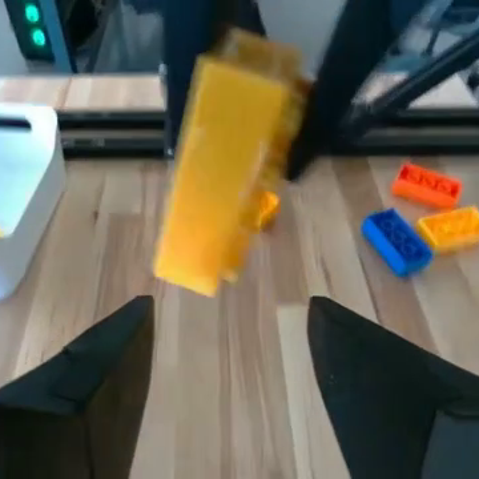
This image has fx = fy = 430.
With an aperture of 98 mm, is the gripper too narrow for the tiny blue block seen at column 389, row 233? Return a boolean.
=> false
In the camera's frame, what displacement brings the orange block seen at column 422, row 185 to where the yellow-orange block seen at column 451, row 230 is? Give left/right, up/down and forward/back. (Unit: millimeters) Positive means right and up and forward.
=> 10, -49, -37
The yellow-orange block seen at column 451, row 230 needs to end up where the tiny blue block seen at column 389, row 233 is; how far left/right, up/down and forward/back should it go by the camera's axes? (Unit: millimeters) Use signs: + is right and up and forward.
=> -63, -3, -3
